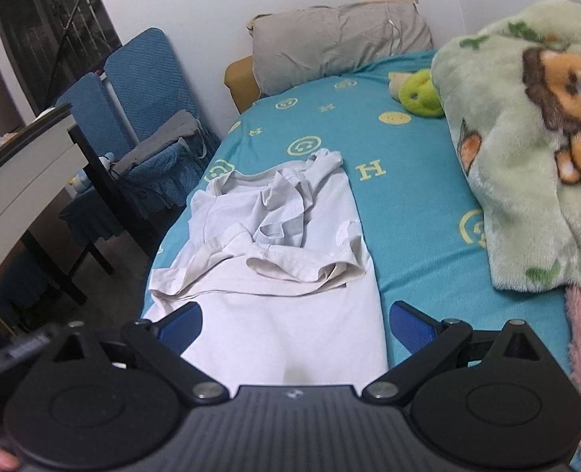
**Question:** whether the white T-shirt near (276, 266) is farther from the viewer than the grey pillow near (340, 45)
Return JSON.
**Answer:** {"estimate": false}

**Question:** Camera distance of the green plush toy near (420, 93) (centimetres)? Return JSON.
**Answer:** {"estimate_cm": 52.7}

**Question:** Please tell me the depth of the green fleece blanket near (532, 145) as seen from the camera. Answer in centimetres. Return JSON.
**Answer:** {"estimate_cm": 19.6}

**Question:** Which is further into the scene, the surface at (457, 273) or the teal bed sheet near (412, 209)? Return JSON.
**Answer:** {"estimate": "teal bed sheet near (412, 209)"}

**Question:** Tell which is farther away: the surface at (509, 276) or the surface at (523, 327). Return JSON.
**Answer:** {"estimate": "surface at (509, 276)"}

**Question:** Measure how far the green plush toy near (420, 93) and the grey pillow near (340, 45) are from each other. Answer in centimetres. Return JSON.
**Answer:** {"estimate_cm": 52.5}

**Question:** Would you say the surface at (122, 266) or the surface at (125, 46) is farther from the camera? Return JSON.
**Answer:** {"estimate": "surface at (122, 266)"}

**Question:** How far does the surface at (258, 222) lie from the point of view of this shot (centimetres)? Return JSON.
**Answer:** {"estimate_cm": 38.8}

